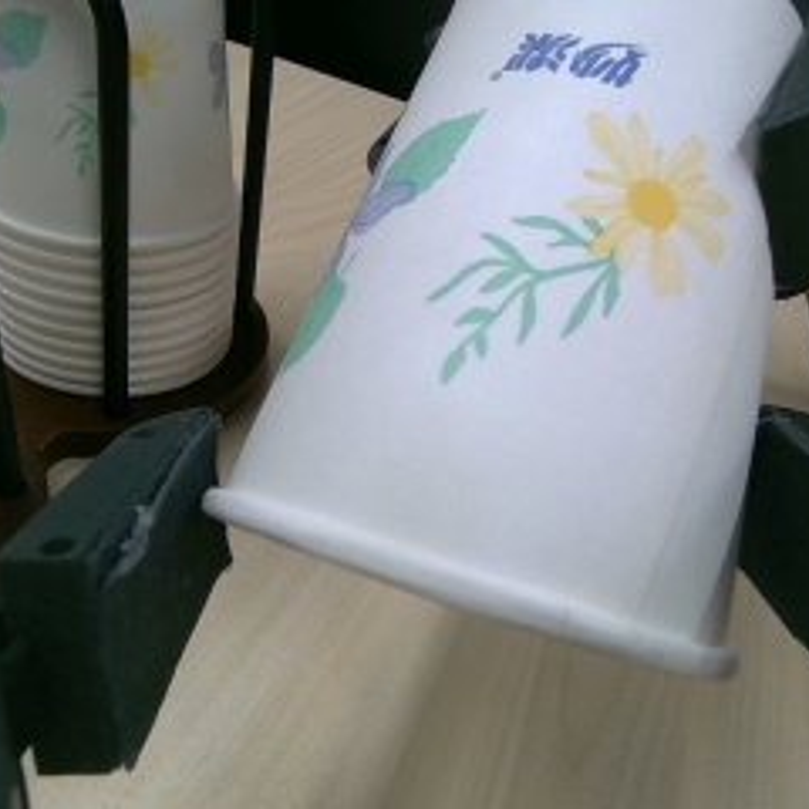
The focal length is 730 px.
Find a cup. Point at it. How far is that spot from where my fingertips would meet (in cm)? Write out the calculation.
Where the fingertips would meet: at (470, 453), depth ~ 11.4 cm
Cup: at (493, 453), depth ~ 6.8 cm
Forward = object depth - fingertip depth = 6.8 - 11.4 = -4.6 cm
Right of the fingertips ~ -0.2 cm
Down from the fingertips ~ -0.3 cm
Distance = sqrt(forward**2 + right**2 + down**2) = sqrt((-4.6)**2 + (-0.2)**2 + (-0.3)**2) = 4.6 cm
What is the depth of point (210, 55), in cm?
18.0
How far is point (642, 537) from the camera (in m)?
0.07
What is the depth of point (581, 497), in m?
0.07
